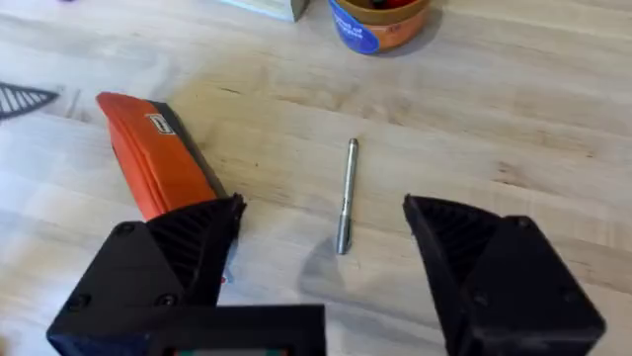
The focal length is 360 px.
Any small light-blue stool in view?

no

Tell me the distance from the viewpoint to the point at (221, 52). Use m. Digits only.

0.508

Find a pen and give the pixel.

(345, 193)

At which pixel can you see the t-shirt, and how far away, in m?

no t-shirt in view

